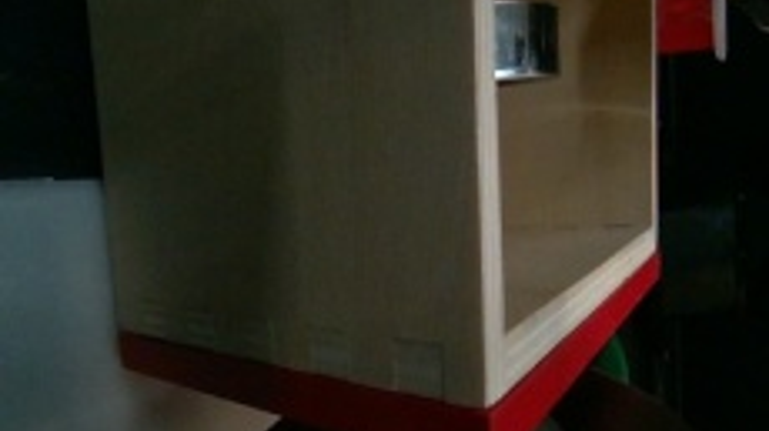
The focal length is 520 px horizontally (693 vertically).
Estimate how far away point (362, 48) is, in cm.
6.0
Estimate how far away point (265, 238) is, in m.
0.07
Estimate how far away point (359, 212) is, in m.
0.06
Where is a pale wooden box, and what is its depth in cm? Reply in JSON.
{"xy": [329, 205], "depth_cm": 6.6}
